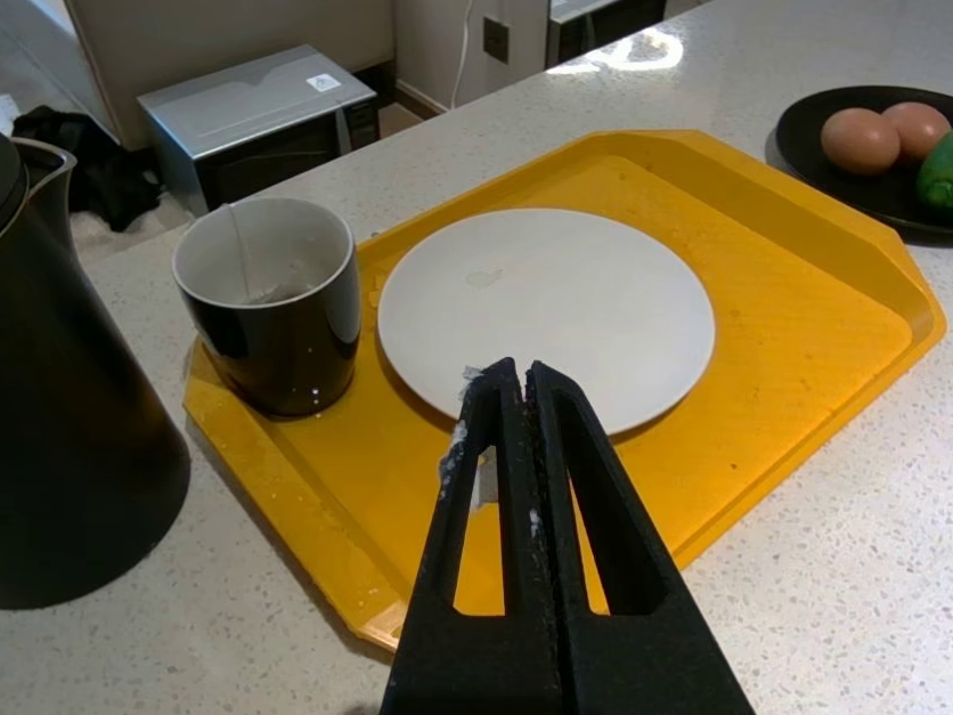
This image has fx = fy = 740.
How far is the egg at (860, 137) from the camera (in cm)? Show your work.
Physical size ≈ 4.8 cm
Edge pixels: (860, 108), (860, 173)
Size in the image = 173 - 108 = 65 px
Distance from the camera = focal length · physical size / size in the image = 740 · 4.8 / 65 = 54.6 cm
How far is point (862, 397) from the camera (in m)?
0.419
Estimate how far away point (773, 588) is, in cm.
35.9
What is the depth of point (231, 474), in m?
0.406
